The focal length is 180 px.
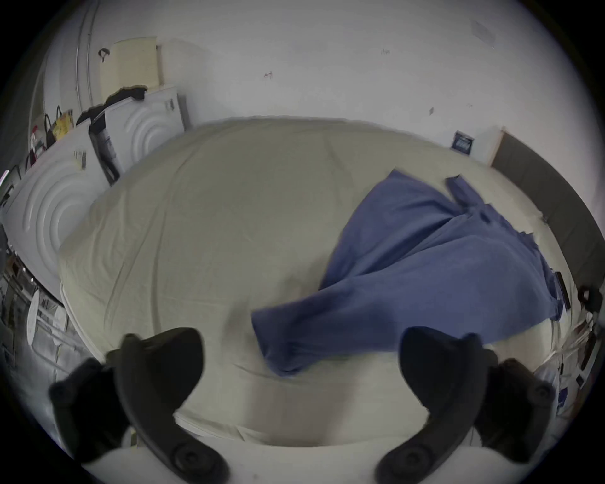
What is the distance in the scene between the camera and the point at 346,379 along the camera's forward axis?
137mm

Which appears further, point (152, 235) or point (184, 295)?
point (152, 235)

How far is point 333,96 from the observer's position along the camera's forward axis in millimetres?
780

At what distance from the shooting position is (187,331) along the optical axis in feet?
0.251

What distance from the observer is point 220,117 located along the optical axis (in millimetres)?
907

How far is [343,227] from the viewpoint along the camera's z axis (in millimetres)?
287

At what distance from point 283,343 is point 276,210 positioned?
228 mm

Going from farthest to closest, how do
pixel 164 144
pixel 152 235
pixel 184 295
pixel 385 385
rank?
pixel 164 144, pixel 152 235, pixel 184 295, pixel 385 385

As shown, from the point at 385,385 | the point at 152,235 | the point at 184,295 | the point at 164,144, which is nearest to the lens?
the point at 385,385

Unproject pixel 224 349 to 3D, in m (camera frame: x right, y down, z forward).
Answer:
(-0.082, 0.112, 0.155)

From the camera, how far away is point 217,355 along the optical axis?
15.0 cm

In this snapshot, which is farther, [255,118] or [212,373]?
[255,118]

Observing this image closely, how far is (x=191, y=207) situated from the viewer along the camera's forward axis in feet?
1.091

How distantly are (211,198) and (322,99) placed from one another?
0.900m

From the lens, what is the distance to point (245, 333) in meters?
0.169

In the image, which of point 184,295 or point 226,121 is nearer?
point 184,295

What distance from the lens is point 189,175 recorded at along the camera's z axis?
1.496 ft

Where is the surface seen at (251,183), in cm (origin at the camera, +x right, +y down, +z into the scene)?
(-11.9, -13.9, 39.4)

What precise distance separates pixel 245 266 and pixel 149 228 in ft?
0.855

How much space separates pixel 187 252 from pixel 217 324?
0.136 m

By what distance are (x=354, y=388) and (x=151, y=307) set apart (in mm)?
265

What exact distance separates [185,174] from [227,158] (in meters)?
0.154

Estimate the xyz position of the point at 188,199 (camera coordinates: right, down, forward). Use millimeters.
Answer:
(-265, -101, 356)
